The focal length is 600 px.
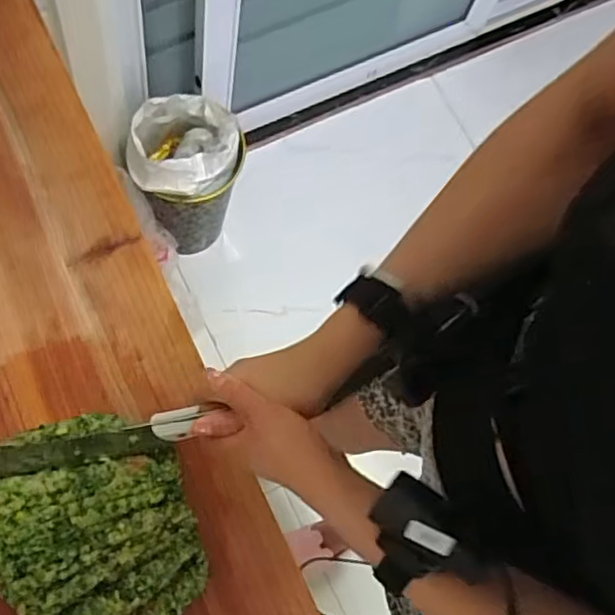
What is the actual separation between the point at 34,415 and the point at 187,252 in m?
0.986

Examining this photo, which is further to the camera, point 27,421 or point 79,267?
point 79,267

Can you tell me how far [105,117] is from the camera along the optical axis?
1.348 metres

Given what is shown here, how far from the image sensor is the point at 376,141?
1.703 metres

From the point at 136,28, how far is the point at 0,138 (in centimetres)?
75.9

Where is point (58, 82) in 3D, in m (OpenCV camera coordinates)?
(-0.267, -0.233, 0.652)

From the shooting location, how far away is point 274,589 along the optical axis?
0.514 metres

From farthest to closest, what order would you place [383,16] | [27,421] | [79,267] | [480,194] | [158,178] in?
[383,16], [158,178], [79,267], [27,421], [480,194]

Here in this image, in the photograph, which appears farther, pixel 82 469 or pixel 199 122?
pixel 199 122

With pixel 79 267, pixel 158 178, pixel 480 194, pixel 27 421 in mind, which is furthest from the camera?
pixel 158 178

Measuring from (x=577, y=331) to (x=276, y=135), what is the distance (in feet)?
4.292

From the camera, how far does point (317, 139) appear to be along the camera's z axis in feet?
5.527

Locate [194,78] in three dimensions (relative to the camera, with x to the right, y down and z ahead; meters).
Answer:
(-0.271, -0.494, 1.453)

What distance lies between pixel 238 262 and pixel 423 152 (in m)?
0.511

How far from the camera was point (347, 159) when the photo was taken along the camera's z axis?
1672 millimetres

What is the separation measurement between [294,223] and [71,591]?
1.246 metres

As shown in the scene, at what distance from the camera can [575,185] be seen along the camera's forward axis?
17.23 inches

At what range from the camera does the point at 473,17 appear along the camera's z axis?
1.822 metres

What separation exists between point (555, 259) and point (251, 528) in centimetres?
31.6

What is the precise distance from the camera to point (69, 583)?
1.434 ft

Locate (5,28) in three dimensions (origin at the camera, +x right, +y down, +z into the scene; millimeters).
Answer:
(-335, -301, 676)

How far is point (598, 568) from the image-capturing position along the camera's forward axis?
1.309ft

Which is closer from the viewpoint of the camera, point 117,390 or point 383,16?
point 117,390
